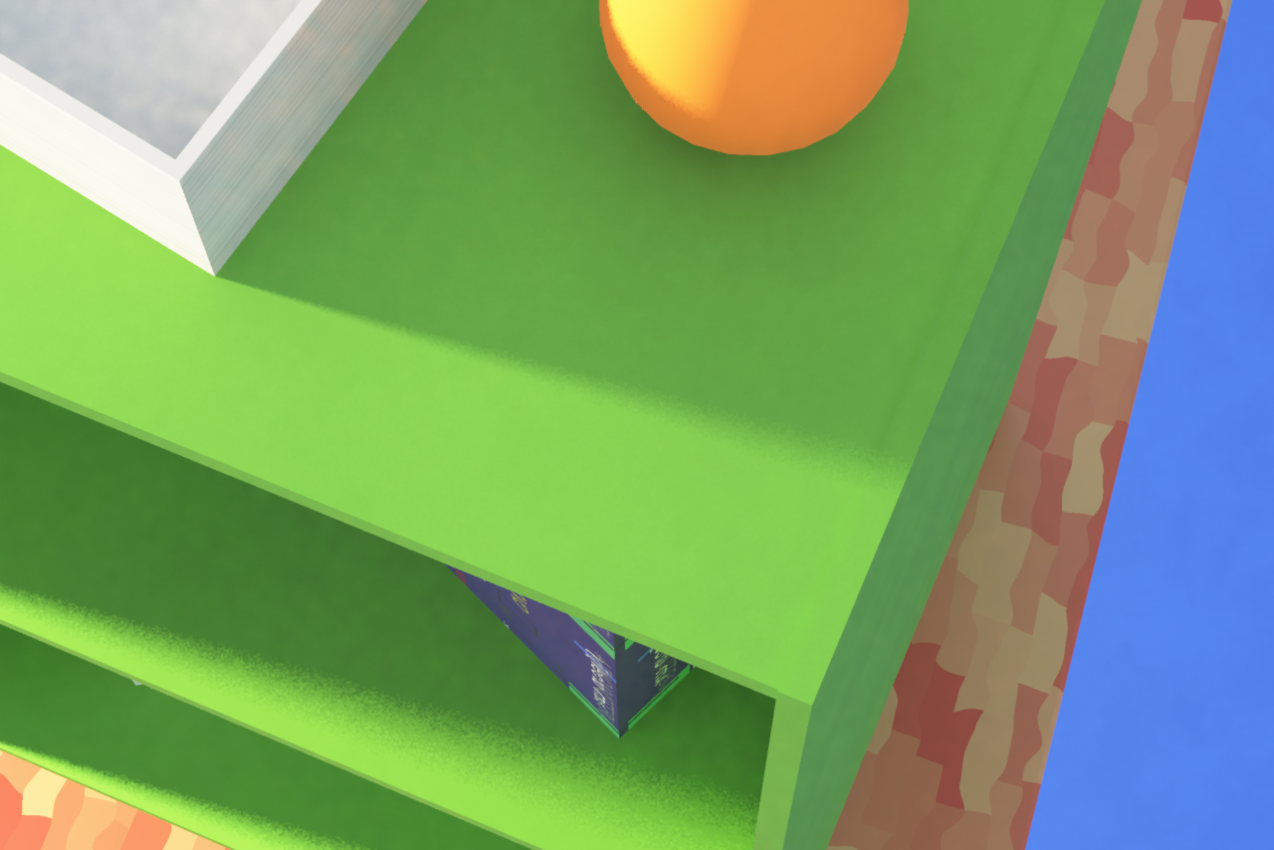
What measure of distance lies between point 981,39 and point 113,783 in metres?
0.591

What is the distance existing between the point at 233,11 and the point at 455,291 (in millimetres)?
80

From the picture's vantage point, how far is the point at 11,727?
1.054 m

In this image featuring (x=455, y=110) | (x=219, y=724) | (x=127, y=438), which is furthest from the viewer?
(x=219, y=724)

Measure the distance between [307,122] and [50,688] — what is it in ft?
1.828

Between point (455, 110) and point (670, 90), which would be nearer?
point (670, 90)

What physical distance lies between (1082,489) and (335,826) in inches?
12.91

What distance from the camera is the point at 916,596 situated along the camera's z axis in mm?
909

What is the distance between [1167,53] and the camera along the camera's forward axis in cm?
116.4

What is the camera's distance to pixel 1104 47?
666 mm

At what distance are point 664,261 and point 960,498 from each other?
0.443 meters

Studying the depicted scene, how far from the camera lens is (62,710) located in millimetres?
1056

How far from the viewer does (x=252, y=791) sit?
1044 mm

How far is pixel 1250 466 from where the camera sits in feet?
6.151

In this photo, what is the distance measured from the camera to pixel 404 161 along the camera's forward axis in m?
0.562

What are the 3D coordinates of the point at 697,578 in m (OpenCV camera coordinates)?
(0.012, 0.030, 0.529)

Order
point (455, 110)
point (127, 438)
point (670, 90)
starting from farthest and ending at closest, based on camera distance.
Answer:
point (127, 438) → point (455, 110) → point (670, 90)

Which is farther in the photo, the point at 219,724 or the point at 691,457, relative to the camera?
the point at 219,724

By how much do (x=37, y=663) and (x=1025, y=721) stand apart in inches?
15.35

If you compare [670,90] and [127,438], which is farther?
[127,438]

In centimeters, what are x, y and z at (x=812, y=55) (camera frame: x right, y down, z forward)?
(3.4, -7.1, 51.7)

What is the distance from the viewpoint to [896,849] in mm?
1041

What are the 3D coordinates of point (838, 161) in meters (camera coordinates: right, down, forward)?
(0.042, -0.055, 0.561)
